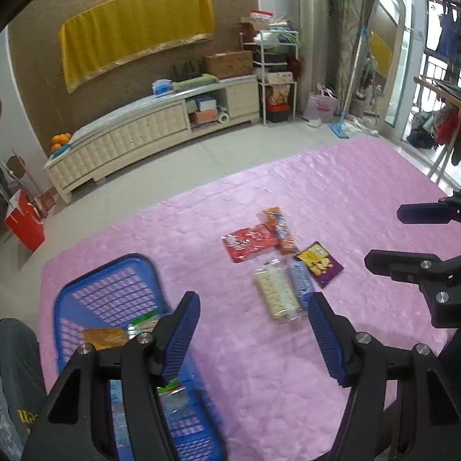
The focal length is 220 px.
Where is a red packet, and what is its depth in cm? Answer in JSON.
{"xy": [249, 243], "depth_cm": 37.8}
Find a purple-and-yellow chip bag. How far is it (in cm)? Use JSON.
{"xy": [320, 264], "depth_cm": 34.2}
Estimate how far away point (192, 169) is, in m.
1.269
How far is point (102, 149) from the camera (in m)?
1.130
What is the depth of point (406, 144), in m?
1.424
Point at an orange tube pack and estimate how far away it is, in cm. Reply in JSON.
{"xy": [281, 229], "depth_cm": 37.1}
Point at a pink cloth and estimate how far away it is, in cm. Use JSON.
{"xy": [373, 199], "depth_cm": 43.8}
